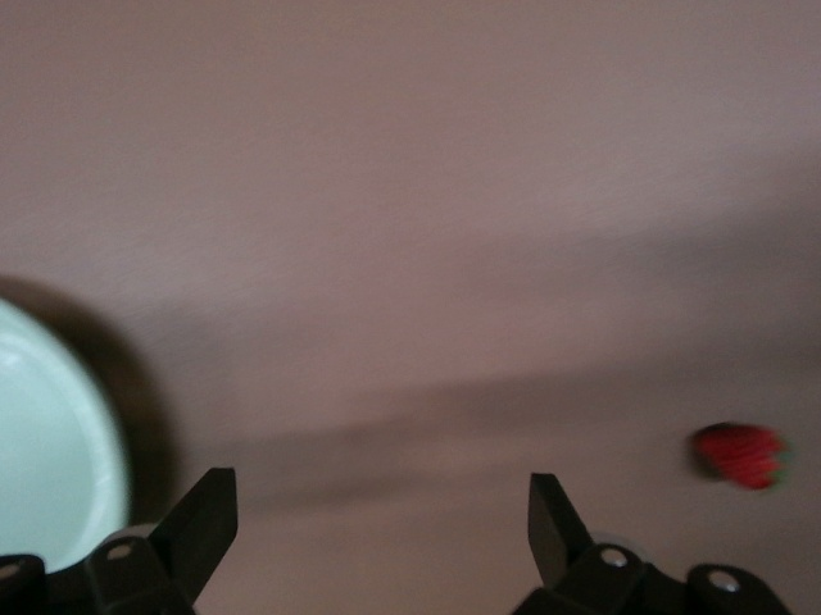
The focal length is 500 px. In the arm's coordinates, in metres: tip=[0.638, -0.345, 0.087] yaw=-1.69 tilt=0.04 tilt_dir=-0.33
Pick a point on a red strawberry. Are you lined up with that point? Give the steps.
Red strawberry: pixel (745, 454)
Going straight down, the gripper lands at: (393, 425)
Error right in the picture ≈ 0.171 m
Error up in the picture ≈ -0.013 m
Picture right, in the arm's axes = (cos(yaw), sin(yaw)) = (cos(-1.69), sin(-1.69)) = (-0.119, -0.993)
Picture up, in the arm's axes = (-sin(yaw), cos(yaw)) = (0.993, -0.119)
Move = error right × picture right + error up × picture up = 0.171 × (-0.119, -0.993) + (-0.013) × (0.993, -0.119) = (-0.033, -0.168) m
Goal = tip + move = (0.638, -0.345) + (-0.033, -0.168) = (0.605, -0.513) m
Length of the move = √((-0.033)² + (-0.168)²) = 0.171 m
Lined up (within 0.02 m)? 0.171 ≥ 0.02, so no
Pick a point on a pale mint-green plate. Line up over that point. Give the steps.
Pale mint-green plate: pixel (64, 474)
Going straight down, the gripper lands at: (393, 425)
Error right in the picture ≈ -0.167 m
Error up in the picture ≈ -0.021 m
Picture right, in the arm's axes = (cos(yaw), sin(yaw)) = (cos(-1.69), sin(-1.69)) = (-0.119, -0.993)
Picture up, in the arm's axes = (-sin(yaw), cos(yaw)) = (0.993, -0.119)
Move = error right × picture right + error up × picture up = -0.167 × (-0.119, -0.993) + (-0.021) × (0.993, -0.119) = (-0.001, 0.168) m
Goal = tip + move = (0.638, -0.345) + (-0.001, 0.168) = (0.637, -0.177) m
Length of the move = √((-0.001)² + 0.168²) = 0.168 m
Lined up already (within 0.02 m)? 0.168 ≥ 0.02, so no
